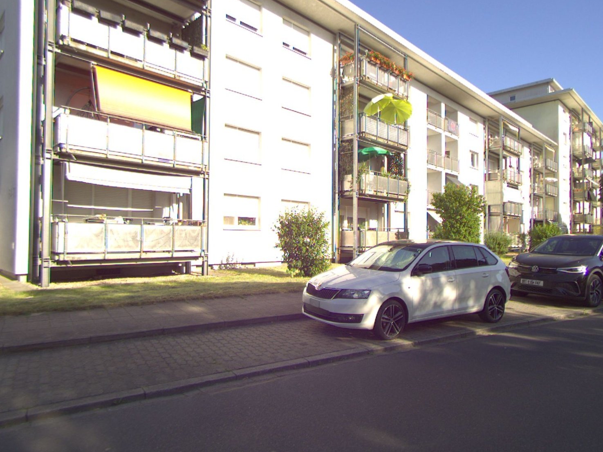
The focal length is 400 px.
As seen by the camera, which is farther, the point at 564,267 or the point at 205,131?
the point at 205,131

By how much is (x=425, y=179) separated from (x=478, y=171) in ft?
26.4

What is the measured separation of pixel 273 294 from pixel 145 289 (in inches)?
113

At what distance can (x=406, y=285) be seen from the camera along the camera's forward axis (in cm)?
641

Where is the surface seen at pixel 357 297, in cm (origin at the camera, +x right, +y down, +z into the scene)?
(83, 101, 599)

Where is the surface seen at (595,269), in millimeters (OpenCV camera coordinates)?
(6859, 968, 9710)

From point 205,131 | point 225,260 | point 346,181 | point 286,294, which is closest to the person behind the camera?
point 286,294

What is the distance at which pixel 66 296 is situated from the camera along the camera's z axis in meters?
7.76

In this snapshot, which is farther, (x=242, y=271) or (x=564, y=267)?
(x=242, y=271)

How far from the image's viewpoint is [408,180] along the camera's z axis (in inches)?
1069

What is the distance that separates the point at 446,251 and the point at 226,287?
4737 millimetres

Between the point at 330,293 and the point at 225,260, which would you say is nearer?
the point at 330,293

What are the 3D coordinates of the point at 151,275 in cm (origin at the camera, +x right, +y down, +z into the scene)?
(-494, 156, 1297)

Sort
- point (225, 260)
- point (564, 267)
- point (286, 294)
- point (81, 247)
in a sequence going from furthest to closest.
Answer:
1. point (225, 260)
2. point (81, 247)
3. point (564, 267)
4. point (286, 294)

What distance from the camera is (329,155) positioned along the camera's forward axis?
69.4ft

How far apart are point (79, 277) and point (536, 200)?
52024 millimetres

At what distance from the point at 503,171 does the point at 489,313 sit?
105ft

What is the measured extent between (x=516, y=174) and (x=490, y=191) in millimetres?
4506

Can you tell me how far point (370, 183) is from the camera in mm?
20722

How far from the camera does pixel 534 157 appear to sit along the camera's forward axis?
165ft

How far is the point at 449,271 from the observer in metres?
6.96

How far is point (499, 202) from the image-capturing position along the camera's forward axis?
35.6 metres

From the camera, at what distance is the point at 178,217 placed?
14.5m
